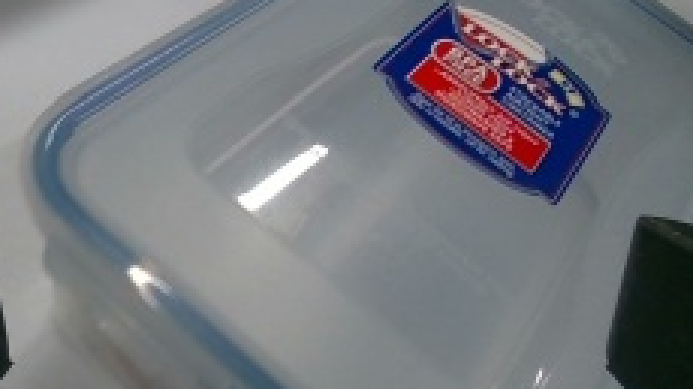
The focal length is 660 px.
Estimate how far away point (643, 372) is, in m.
0.088
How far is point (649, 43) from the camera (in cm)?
18.9
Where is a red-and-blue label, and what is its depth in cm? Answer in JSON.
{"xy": [510, 79], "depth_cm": 16.2}
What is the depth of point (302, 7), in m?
0.157
